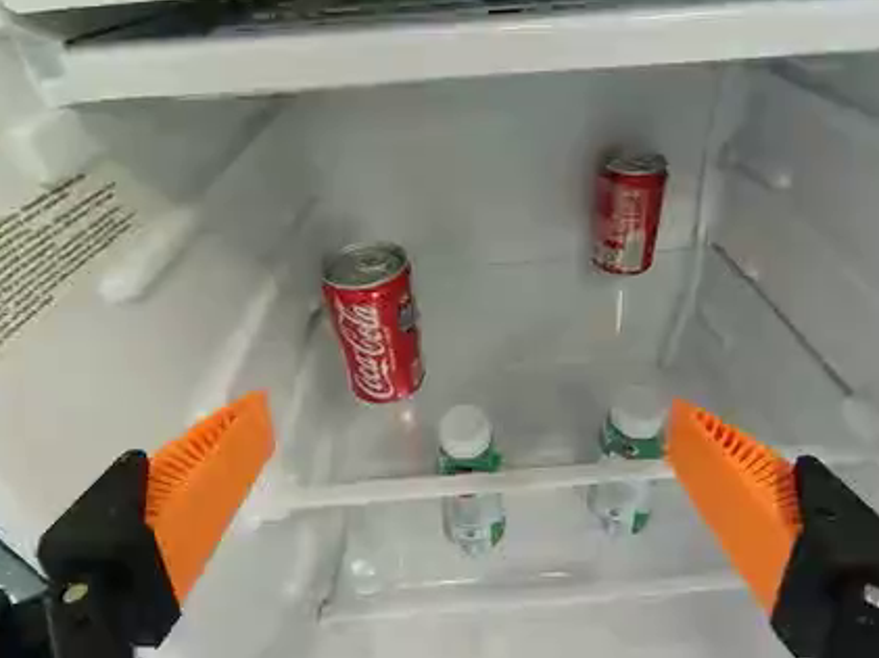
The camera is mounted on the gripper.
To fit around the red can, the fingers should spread 2.1 in.
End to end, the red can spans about 4.3 in.
